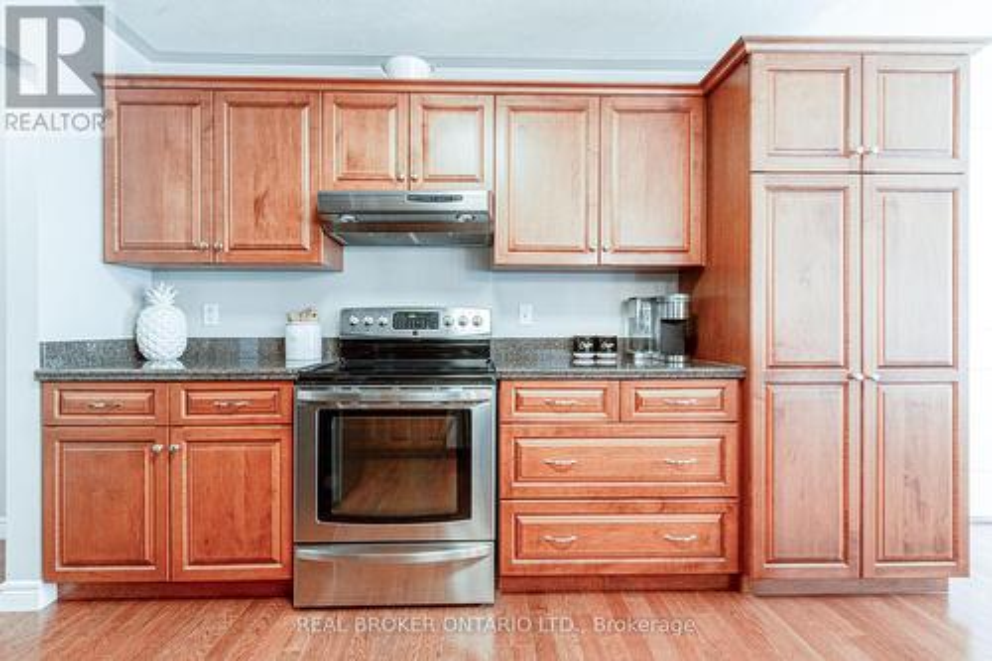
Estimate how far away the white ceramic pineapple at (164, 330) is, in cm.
283.0
